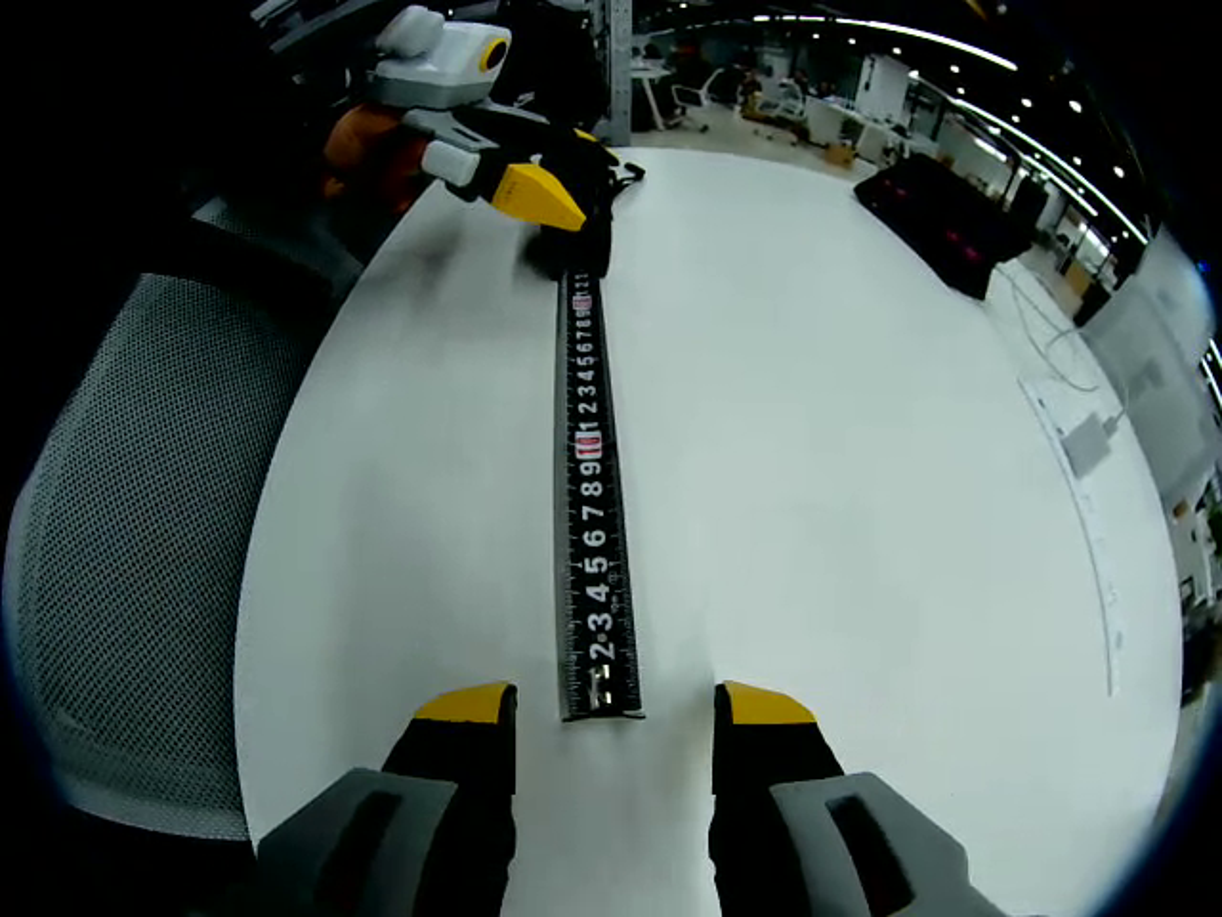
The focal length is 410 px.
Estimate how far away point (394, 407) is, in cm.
18.9
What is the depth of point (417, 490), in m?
0.166
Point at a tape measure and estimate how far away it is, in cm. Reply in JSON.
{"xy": [600, 679], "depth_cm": 11.6}
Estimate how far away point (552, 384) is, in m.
0.191
